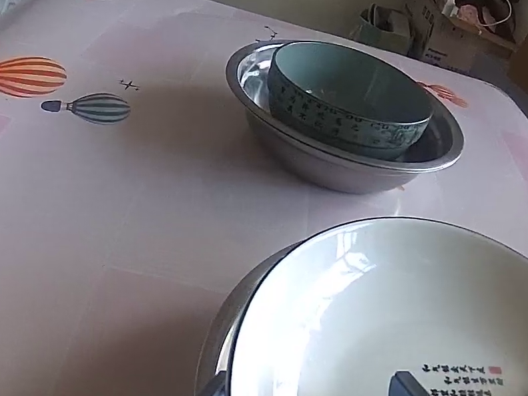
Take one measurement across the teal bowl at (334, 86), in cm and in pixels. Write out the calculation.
Actual span ≈ 10.5 cm
Edges: (269, 69), (425, 129)
Span in the image = √((425 − 269)² + (129 − 69)²) = 167 px
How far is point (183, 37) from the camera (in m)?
0.42
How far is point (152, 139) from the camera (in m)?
0.30
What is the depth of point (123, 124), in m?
0.30
